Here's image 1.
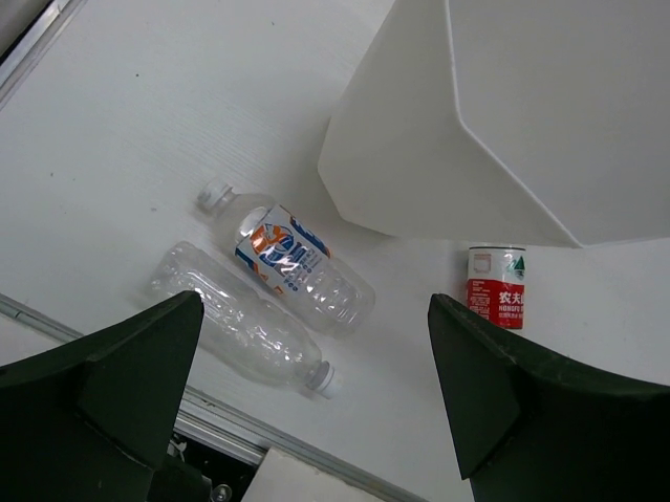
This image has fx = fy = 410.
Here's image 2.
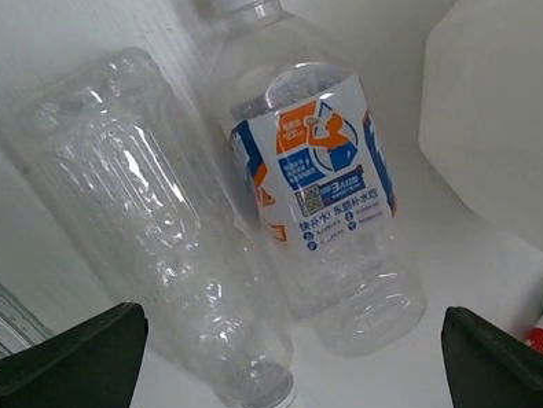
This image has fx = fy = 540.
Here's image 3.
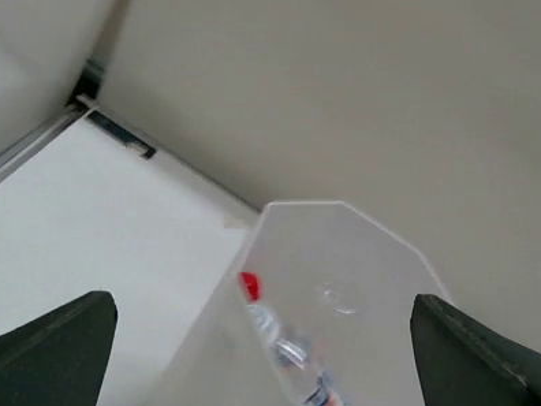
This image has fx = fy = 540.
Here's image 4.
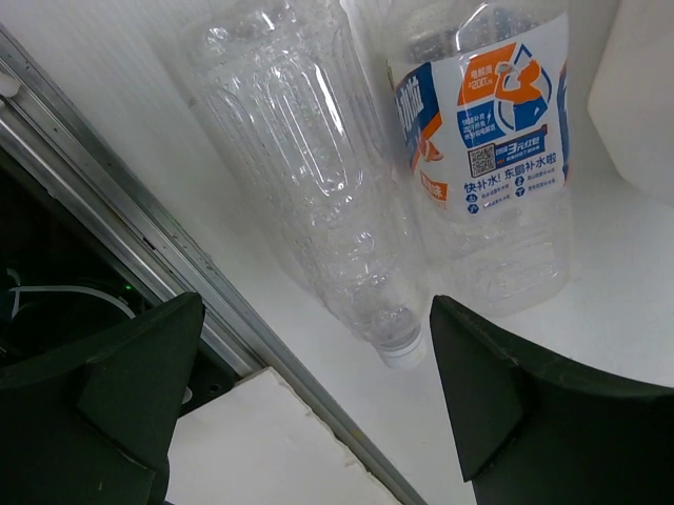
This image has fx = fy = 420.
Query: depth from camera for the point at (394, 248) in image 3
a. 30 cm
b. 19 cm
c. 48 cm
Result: c
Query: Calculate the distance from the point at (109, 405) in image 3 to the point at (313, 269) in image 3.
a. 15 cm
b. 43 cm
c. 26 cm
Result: c
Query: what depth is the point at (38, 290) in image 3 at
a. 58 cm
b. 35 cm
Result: a
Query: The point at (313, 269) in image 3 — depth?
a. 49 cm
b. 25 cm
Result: a
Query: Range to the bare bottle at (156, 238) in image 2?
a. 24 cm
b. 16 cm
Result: a
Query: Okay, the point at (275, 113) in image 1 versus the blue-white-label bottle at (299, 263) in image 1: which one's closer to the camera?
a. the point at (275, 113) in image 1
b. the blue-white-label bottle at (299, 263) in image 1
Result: b
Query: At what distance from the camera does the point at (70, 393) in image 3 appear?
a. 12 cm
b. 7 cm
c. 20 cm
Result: a
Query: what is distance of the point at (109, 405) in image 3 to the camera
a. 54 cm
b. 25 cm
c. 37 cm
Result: a
